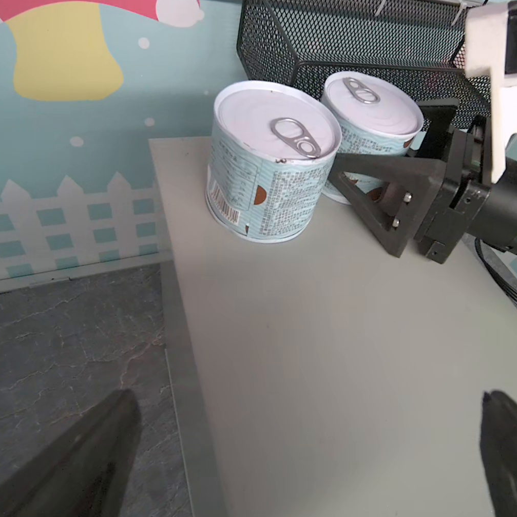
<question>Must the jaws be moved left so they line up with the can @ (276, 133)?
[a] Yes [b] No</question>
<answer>[a] Yes</answer>
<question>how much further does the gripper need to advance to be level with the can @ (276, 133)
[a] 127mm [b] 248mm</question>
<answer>[a] 127mm</answer>
